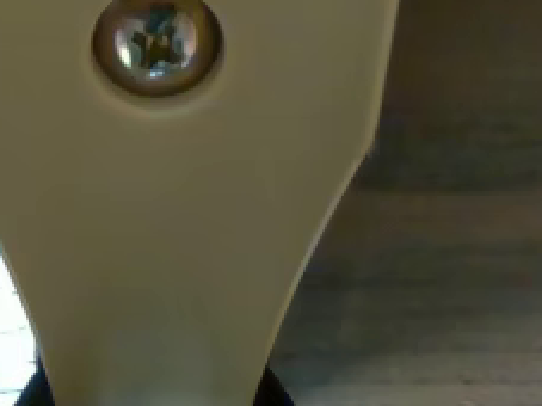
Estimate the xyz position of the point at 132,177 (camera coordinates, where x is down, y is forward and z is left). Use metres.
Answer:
(-0.002, 0.059, 0.011)

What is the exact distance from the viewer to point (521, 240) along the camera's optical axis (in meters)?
0.09

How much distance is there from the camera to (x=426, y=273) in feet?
0.30

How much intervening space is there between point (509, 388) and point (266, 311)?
4.7 centimetres

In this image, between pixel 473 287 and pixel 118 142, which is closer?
pixel 118 142

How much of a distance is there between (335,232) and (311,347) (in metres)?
0.02

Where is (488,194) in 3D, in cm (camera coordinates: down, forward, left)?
(-0.1, 8.6, -2.2)

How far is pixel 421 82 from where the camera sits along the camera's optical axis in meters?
0.08

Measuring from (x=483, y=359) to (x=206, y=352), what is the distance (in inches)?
1.67

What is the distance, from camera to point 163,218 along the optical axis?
2.43 inches

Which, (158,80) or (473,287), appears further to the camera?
(473,287)

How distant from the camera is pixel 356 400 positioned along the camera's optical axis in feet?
0.33

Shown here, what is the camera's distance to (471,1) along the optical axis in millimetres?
73

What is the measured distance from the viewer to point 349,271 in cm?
8.9

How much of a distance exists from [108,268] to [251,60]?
0.072 ft

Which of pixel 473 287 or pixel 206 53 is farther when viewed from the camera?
pixel 473 287

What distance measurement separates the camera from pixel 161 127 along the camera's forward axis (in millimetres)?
57

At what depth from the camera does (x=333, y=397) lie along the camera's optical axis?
0.10m

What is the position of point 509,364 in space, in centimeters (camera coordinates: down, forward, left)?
(1.9, 10.0, -2.8)
